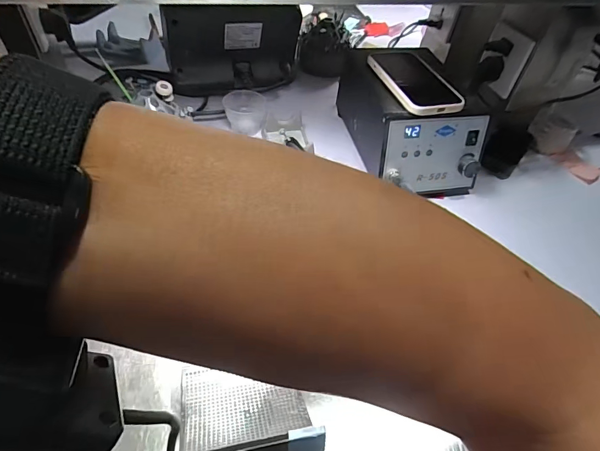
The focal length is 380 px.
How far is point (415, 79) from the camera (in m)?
0.50
